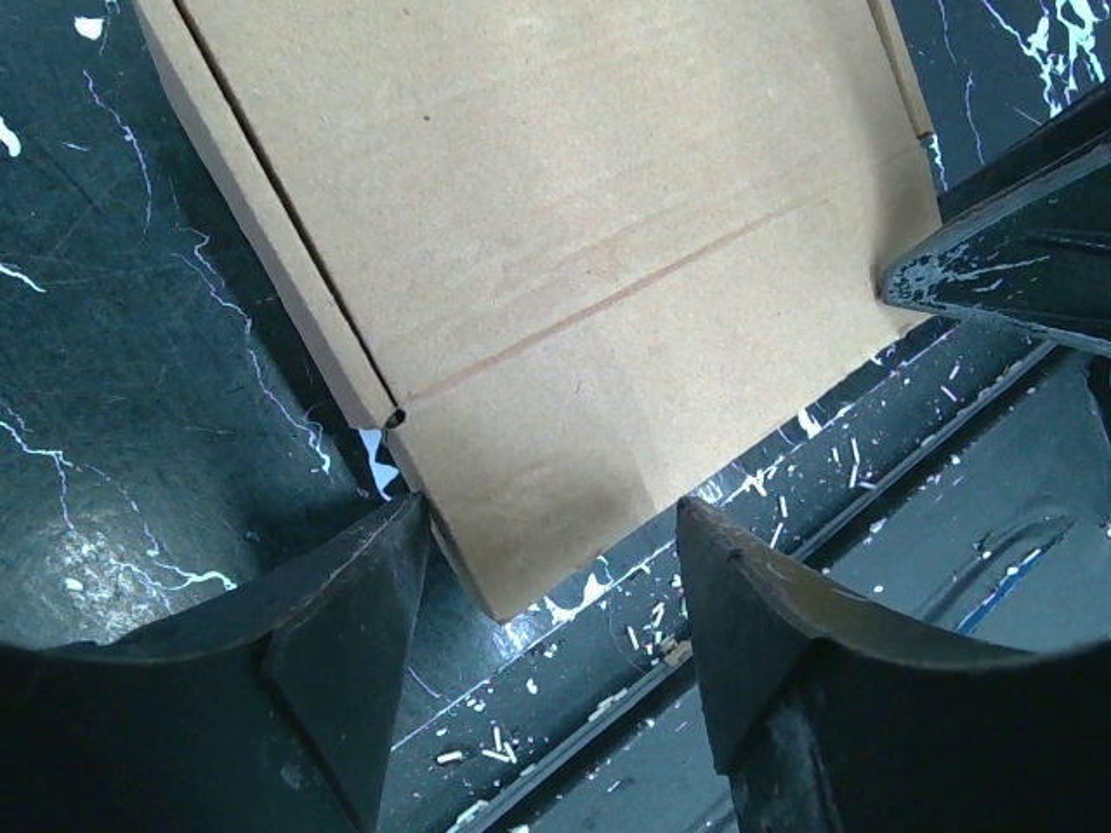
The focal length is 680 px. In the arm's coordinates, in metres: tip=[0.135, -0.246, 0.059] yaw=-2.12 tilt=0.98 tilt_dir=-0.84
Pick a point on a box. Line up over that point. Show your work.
Box: at (573, 242)
Going straight down, the gripper lands at: (549, 510)
Error right in the picture ~ 0.004 m
Error up in the picture ~ 0.060 m
Picture right, in the arm's axes = (cos(yaw), sin(yaw)) = (cos(-2.12), sin(-2.12)) = (-0.522, -0.853)
Picture up, in the arm's axes = (-sin(yaw), cos(yaw)) = (0.853, -0.522)
Move = error right * picture right + error up * picture up = 0.004 * (-0.522, -0.853) + 0.060 * (0.853, -0.522) = (0.049, -0.035) m
New position = tip + move = (0.135, -0.246) + (0.049, -0.035) = (0.184, -0.281) m
Distance to move = sqrt(0.049**2 + (-0.035)**2) = 0.060 m
Already lined up (within 0.02 m)? 0.060 >= 0.02, so no
